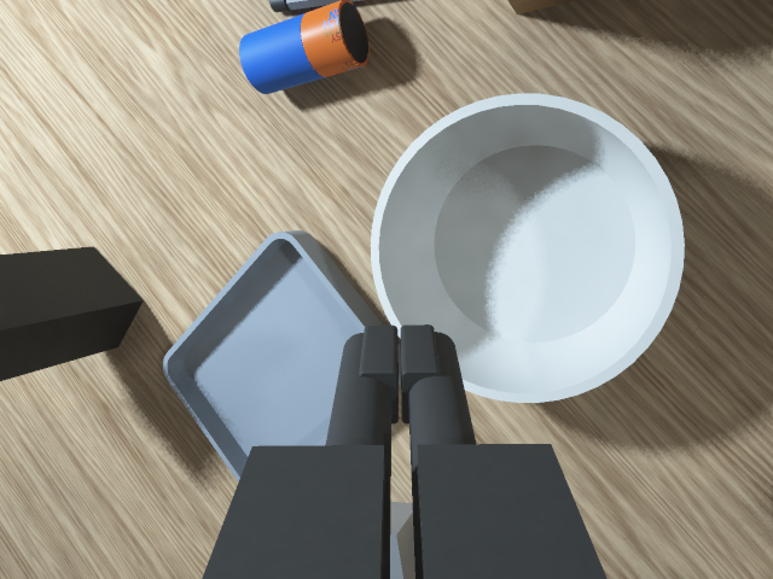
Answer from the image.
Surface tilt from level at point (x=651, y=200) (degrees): 76
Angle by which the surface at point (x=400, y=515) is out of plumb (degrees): 0
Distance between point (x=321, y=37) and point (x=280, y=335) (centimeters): 14.0
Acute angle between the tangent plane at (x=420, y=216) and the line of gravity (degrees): 25
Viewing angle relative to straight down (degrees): 26
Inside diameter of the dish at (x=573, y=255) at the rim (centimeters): 9.9
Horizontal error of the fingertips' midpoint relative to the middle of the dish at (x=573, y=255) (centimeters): 2.7
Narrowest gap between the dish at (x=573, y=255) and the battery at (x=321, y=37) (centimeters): 5.0
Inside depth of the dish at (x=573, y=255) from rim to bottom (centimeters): 3.5
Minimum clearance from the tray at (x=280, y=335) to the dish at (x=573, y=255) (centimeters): 2.3
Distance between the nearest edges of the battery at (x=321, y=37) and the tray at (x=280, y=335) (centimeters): 6.2
